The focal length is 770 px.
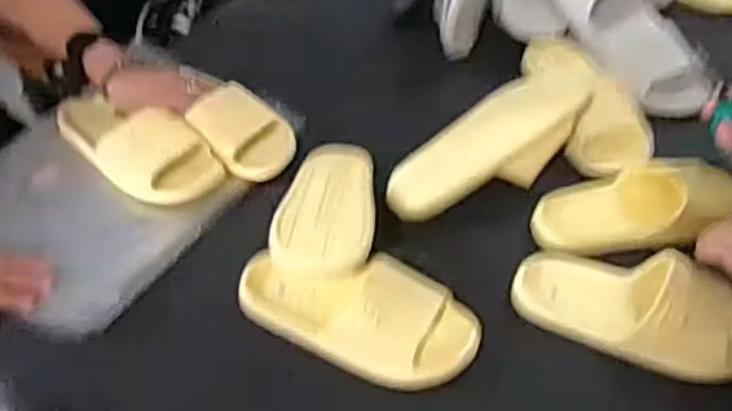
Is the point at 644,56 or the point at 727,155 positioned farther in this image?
the point at 644,56

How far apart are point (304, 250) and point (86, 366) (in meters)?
0.239

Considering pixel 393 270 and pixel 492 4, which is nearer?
pixel 393 270

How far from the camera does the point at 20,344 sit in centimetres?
75.9

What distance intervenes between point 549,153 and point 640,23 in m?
0.285

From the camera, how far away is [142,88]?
0.971 metres

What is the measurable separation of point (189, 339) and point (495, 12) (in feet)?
2.153

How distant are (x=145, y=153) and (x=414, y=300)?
38.3cm

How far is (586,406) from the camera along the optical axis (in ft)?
2.378

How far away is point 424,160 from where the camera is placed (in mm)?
909

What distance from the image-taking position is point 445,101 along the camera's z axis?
39.92 inches

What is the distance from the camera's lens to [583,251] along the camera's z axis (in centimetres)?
83.3

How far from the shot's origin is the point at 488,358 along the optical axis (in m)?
0.761

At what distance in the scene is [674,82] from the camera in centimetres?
102.4

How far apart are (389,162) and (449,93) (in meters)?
0.156

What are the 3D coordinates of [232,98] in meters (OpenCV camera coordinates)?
(-0.168, -0.134, 0.967)

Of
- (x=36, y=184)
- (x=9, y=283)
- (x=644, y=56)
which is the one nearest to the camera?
(x=9, y=283)

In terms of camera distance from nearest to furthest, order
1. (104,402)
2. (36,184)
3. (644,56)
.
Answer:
(104,402) < (36,184) < (644,56)

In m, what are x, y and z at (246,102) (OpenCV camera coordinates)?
(-0.151, -0.129, 0.970)

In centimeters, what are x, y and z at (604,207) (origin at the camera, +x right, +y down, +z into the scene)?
(26.5, 0.2, 85.5)

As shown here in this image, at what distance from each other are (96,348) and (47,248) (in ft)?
0.513

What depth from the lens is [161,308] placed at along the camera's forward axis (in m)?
0.808

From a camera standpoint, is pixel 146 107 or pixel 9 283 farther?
pixel 146 107
